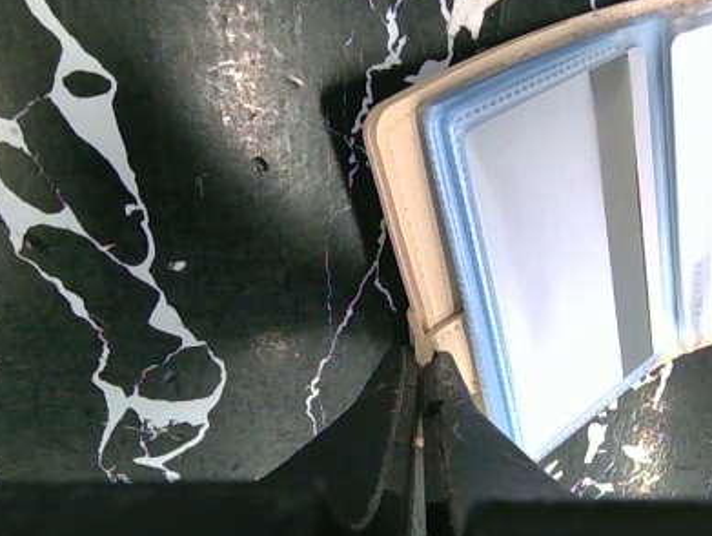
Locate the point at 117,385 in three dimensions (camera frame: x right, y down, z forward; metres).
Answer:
(-0.048, 0.024, 0.150)

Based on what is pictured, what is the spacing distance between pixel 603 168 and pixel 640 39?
29 millimetres

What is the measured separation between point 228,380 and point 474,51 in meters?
0.088

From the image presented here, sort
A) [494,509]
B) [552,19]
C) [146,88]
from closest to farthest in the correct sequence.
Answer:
[494,509] < [146,88] < [552,19]

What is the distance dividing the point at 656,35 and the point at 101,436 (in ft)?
0.483

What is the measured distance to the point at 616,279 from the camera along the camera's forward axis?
0.553 feet

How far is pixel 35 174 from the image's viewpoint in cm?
13.0

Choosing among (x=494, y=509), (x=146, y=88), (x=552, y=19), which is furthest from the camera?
(x=552, y=19)

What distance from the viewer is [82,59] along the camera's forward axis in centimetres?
12.6

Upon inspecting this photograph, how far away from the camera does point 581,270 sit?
161 millimetres

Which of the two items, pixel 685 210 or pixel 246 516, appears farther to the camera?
pixel 685 210

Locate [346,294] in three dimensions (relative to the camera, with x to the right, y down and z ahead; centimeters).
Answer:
(-0.2, 0.6, 16.0)

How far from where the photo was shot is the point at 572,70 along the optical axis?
0.464ft

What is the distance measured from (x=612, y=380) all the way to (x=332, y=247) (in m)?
0.083

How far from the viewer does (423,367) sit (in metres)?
0.136

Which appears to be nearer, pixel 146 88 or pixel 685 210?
pixel 146 88

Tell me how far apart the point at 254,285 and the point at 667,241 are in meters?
0.103

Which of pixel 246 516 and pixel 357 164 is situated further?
pixel 357 164

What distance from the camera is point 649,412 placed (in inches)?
8.35

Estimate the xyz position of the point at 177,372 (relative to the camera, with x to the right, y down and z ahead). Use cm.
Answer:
(-3.7, 2.2, 15.3)

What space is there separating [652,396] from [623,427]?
0.043 feet

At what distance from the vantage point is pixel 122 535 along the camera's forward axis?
3.3cm

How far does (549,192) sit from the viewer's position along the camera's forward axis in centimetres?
14.7
